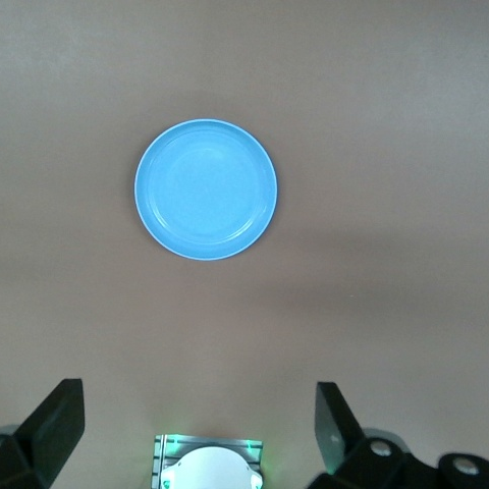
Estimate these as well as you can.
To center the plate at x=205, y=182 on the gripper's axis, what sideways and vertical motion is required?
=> Left 2.0 cm, up 10.3 cm.
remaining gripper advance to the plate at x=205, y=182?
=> Around 41.9 cm.
